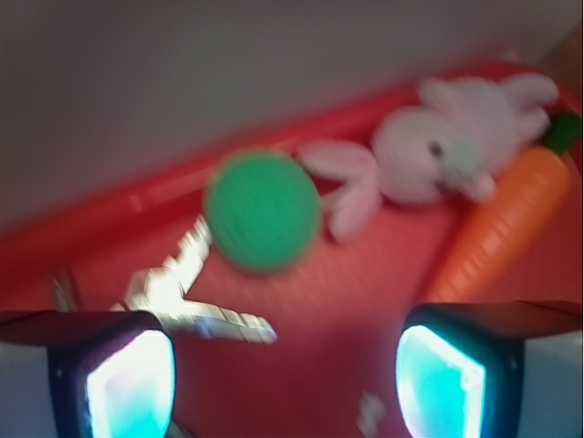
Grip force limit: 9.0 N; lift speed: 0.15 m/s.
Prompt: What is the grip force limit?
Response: 9.0 N

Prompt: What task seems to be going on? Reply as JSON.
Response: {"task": "picking up small items from a red tray with a gripper"}

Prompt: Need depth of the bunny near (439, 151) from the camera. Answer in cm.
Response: 11.2 cm

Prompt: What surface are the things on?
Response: They are on a red surface with a raised rim, like a tray.

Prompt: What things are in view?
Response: A green ball, a pink bunny toy, an orange carrot, a shiny silvery object and two gripper fingers are in view.

